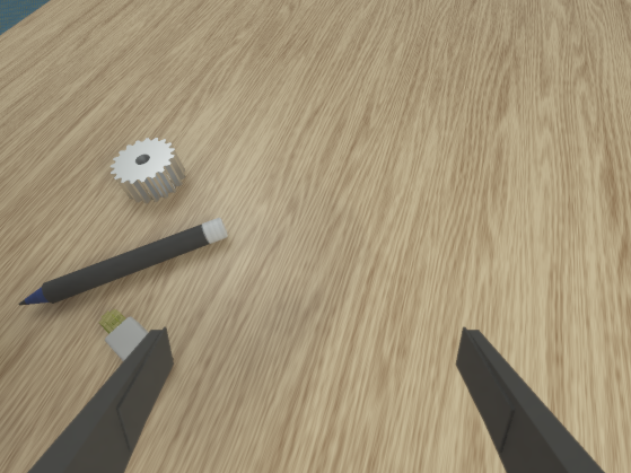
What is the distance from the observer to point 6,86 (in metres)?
0.416

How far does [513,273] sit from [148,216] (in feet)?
0.822

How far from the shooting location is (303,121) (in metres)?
0.326

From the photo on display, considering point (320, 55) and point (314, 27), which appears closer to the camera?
point (320, 55)

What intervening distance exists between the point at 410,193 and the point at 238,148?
14.5cm

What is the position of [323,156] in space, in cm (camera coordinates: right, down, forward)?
(0.6, -6.3, 29.8)

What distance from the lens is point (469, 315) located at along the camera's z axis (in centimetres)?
21.1

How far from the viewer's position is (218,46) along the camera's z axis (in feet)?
1.366

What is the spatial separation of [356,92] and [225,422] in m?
0.284

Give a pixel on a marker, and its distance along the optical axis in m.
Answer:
[128,263], 0.239 m

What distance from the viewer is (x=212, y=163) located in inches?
12.06

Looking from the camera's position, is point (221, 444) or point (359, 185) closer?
point (221, 444)

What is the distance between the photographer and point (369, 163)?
0.288 m

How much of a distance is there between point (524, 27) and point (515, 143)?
0.560 ft

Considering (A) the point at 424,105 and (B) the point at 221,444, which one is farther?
(A) the point at 424,105

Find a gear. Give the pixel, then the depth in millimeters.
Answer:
(151, 174), 272 millimeters

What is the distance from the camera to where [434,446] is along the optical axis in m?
0.175

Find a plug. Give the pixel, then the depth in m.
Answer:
(122, 333), 0.209 m

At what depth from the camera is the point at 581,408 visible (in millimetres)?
179

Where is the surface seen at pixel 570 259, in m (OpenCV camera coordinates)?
(0.150, 0.013, 0.225)
